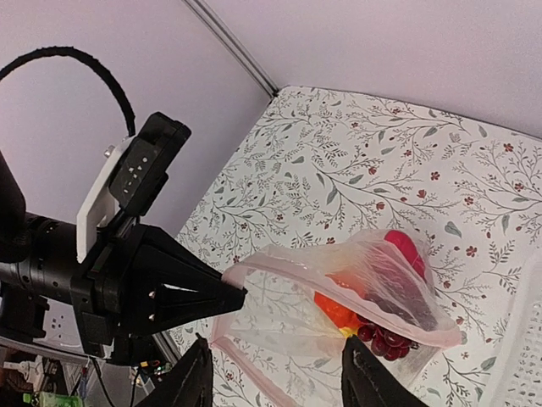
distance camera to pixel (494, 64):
0.31 meters
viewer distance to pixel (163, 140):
0.13 meters
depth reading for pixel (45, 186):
0.52 meters
